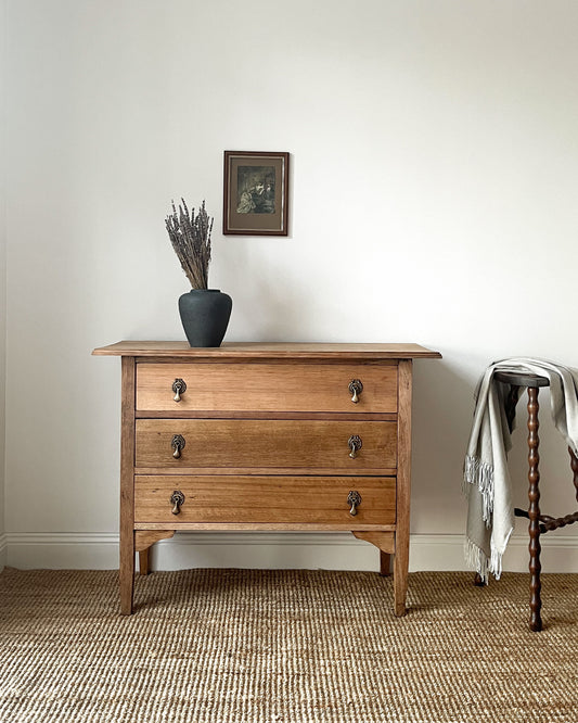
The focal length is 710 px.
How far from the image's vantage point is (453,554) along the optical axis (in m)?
2.92

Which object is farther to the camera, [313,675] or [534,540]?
[534,540]

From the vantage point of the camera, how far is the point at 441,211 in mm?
2850

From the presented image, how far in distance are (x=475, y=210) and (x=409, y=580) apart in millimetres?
1498

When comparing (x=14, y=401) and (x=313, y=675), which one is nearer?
(x=313, y=675)

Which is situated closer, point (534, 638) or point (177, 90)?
point (534, 638)

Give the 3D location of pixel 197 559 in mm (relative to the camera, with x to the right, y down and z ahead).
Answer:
(-371, 806, 2881)

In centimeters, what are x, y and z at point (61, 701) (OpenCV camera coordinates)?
(-61, 91, 189)

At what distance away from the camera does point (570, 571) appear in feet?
9.61

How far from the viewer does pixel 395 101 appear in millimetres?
2809

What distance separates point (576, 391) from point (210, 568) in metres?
1.56

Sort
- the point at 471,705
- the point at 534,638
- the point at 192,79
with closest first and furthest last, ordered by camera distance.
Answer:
the point at 471,705 → the point at 534,638 → the point at 192,79

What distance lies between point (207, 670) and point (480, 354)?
1614mm

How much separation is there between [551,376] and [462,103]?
1.18 metres

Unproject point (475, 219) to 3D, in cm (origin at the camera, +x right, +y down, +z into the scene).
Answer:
(75, -57, 285)

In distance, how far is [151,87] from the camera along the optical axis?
2.77m

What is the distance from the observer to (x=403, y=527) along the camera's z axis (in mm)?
2424

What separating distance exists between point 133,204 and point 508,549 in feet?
6.78

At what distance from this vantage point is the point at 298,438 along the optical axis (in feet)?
7.90

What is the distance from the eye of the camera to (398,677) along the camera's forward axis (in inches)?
80.7

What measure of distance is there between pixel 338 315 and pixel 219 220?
0.61 metres

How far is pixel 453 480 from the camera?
2.93 metres

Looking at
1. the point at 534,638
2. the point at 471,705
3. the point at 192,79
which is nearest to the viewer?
the point at 471,705
